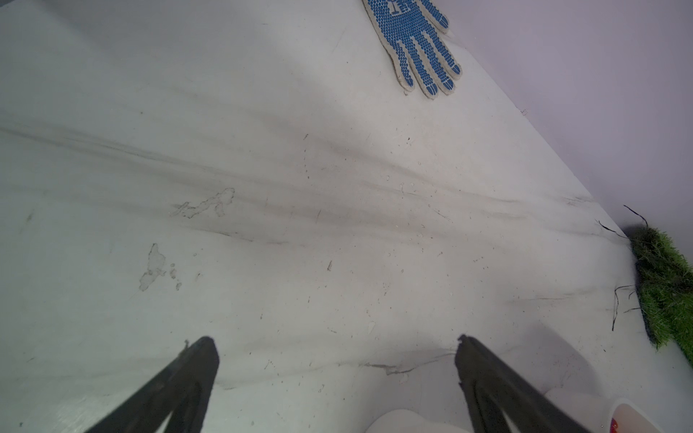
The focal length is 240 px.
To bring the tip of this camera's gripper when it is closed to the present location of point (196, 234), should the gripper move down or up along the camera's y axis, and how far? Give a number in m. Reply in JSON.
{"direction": "up", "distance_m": 0.035}

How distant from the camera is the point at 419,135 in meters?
0.304

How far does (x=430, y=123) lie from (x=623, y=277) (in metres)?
0.482

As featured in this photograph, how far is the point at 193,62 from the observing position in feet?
0.681

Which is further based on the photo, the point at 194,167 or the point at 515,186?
the point at 515,186

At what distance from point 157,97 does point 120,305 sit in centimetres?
14.5

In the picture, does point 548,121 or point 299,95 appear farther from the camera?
point 548,121

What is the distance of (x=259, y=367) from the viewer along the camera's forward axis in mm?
182

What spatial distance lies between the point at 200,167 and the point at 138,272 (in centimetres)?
8.1

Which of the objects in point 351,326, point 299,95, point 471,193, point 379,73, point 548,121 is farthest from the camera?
point 548,121

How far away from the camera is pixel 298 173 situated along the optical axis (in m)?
0.227

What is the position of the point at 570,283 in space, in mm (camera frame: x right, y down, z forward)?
(354, 102, 374)

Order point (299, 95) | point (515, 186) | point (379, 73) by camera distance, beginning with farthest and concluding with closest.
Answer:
point (515, 186), point (379, 73), point (299, 95)

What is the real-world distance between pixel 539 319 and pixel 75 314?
0.470m

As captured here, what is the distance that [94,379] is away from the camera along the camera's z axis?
14.5 centimetres

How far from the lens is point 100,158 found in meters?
0.168

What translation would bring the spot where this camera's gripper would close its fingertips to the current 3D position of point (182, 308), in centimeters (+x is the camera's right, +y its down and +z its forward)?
(-11.1, 1.2, 7.5)

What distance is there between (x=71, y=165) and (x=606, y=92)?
2.096 feet

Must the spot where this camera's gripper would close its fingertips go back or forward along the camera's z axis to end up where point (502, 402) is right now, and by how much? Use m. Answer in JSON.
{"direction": "back", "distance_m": 0.022}

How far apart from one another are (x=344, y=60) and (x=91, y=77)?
0.730 ft

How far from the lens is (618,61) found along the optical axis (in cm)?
34.1

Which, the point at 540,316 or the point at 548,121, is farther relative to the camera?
the point at 548,121

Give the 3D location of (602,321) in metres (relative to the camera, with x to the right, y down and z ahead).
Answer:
(0.421, 0.163, 0.390)

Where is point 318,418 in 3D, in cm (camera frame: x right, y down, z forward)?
(-1.7, 15.1, 19.1)

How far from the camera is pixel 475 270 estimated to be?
296 mm

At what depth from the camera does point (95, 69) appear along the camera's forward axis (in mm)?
178

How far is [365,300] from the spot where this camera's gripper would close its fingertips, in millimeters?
138
